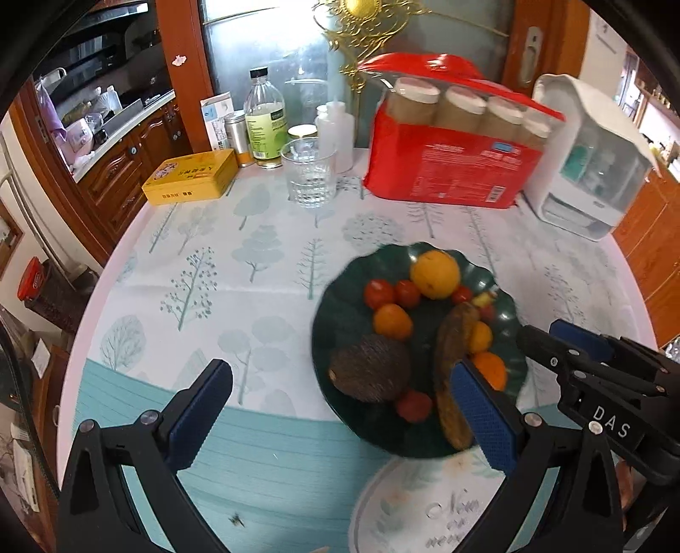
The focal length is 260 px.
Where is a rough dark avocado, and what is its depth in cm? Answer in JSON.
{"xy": [372, 371], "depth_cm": 19.7}
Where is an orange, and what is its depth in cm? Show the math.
Pixel: (393, 321)
Edge pixels: (373, 316), (413, 326)
Apparent size = sqrt((413 - 373)^2 + (326 - 316)^2) = 41 px
Physical size ≈ 3.9 cm
Distance = focal length * physical size / apparent size = 260 * 3.9 / 41 = 24.7 cm
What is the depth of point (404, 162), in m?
0.319
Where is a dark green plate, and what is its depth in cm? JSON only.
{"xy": [343, 319], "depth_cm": 26.9}
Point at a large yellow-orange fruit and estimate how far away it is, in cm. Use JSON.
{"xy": [435, 273], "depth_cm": 25.9}
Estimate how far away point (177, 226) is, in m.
0.372
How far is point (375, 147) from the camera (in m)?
0.320
